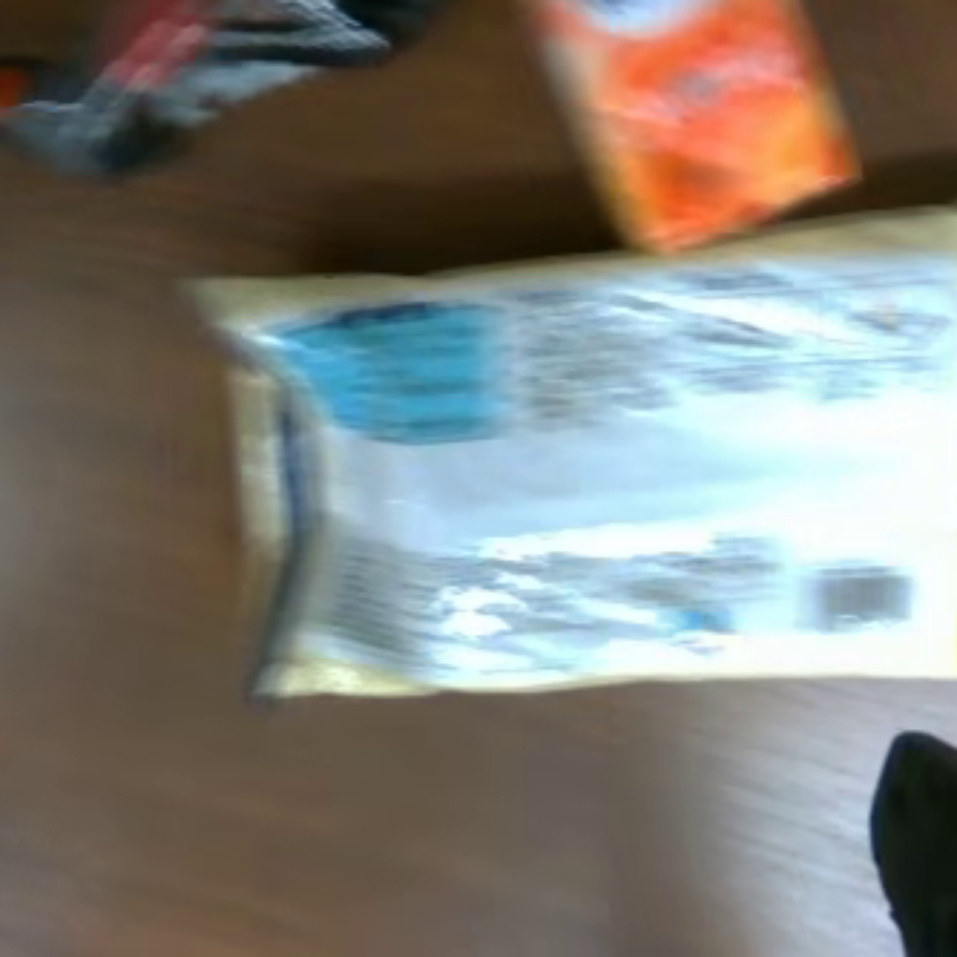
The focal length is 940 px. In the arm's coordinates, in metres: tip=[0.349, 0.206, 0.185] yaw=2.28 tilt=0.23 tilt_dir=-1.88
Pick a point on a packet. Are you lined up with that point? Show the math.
Packet: at (619, 467)
Spot straight below the gripper: (492, 432)
Error right in the picture ≈ 0.033 m
Error up in the picture ≈ -0.010 m
Picture right, in the arm's axes = (cos(yaw), sin(yaw)) = (cos(2.28), sin(2.28)) = (-0.651, 0.759)
Picture up, in the arm's axes = (-sin(yaw), cos(yaw)) = (-0.759, -0.651)
Move = error right × picture right + error up × picture up = 0.033 × (-0.651, 0.759) + (-0.010) × (-0.759, -0.651) = (-0.014, 0.032) m
New position = tip + move = (0.349, 0.206) + (-0.014, 0.032) = (0.335, 0.238) m
Length of the move = √((-0.014)² + 0.032²) = 0.035 m
Lined up (within 0.02 m)? 0.035 ≥ 0.02, so no
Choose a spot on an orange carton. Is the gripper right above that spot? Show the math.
Orange carton: at (685, 56)
Spot straight below the gripper: (492, 432)
Error right in the picture ≈ 0.044 m
Error up in the picture ≈ 0.093 m
Picture right, in the arm's axes = (cos(yaw), sin(yaw)) = (cos(2.28), sin(2.28)) = (-0.651, 0.759)
Picture up, in the arm's axes = (-sin(yaw), cos(yaw)) = (-0.759, -0.651)
Move = error right × picture right + error up × picture up = 0.044 × (-0.651, 0.759) + 0.093 × (-0.759, -0.651) = (-0.099, -0.027) m
New position = tip + move = (0.349, 0.206) + (-0.099, -0.027) = (0.250, 0.179) m
Length of the move = √((-0.099)² + (-0.027)²) = 0.103 m
Lined up (within 0.02 m)? 0.103 ≥ 0.02, so no
